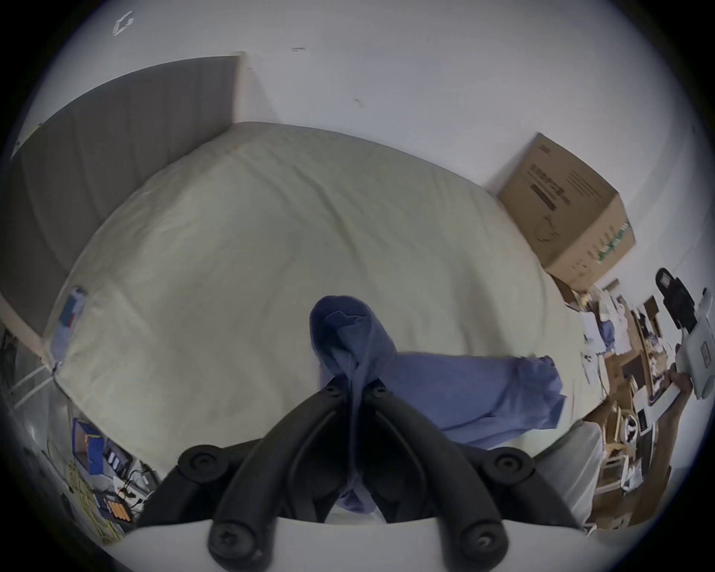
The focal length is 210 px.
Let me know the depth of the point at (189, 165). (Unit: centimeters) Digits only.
40.2
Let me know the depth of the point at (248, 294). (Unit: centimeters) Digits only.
26.2
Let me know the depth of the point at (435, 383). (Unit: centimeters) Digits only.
24.4
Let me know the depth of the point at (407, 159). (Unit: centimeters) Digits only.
80.1
